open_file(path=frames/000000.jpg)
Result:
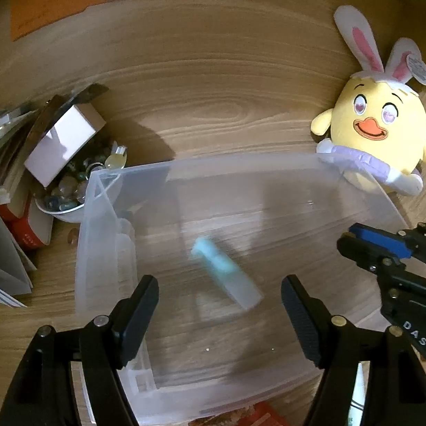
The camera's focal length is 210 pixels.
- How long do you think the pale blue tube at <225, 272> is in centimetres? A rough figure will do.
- Around 8 cm long.
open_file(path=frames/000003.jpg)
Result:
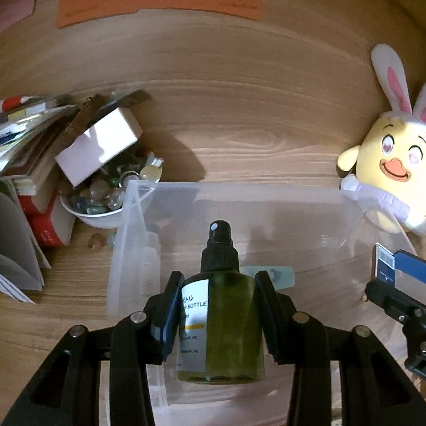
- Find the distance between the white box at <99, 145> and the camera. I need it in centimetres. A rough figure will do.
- It's 14 cm away.
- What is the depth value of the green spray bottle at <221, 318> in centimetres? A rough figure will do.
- I'd say 8 cm.
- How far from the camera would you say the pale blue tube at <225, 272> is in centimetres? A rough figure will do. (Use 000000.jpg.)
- Around 18 cm.
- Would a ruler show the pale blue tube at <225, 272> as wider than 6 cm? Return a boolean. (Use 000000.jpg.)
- false
